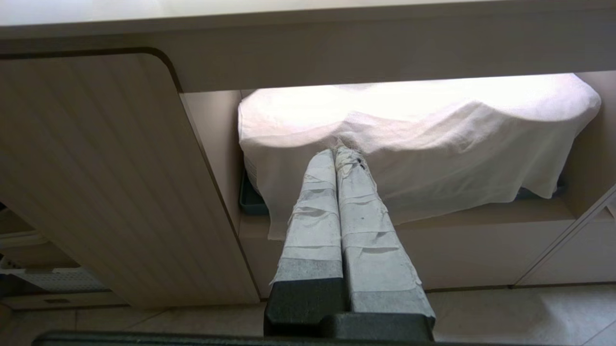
Query: Would you say pixel (493, 201) sits under 93 centimetres away from the camera?
Result: yes
Query: From where this photo was taken, how far away is the white cloth near (432, 139)?
Result: 63.0 centimetres
Query: Distance of pixel (330, 117) from camera < 83 centimetres?
Result: yes
Query: Does pixel (167, 311) appear deeper in the image than the ribbed beige cabinet door near (106, 182)?
Result: yes
